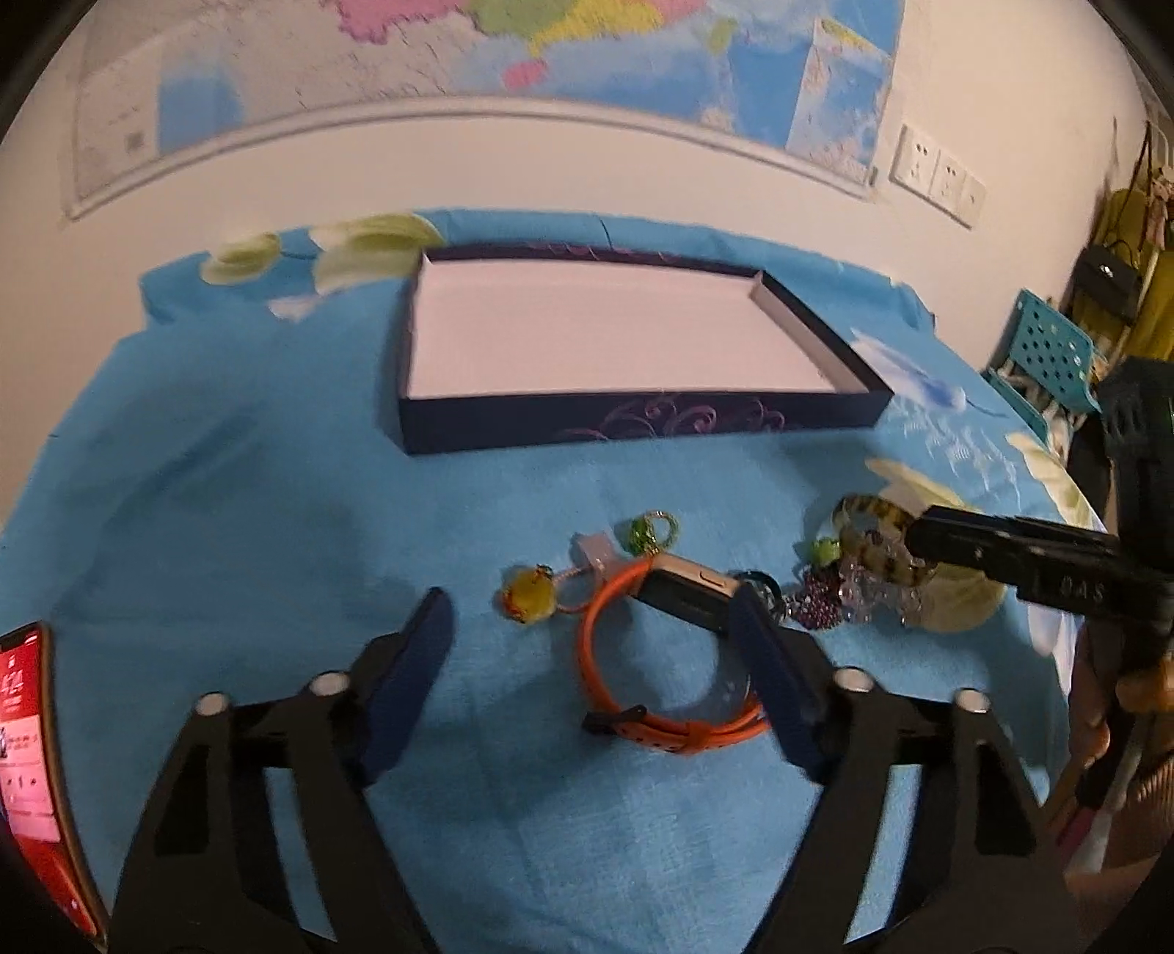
Input: Suppose the image is mirrored so that its top and bottom trade places. Is the blue floral cloth at [218, 521] then on the right or left side?
Output: left
Input: Mirror this picture across its horizontal midline: is the blue floral cloth at [218, 521] now right or left of centre?
Output: left
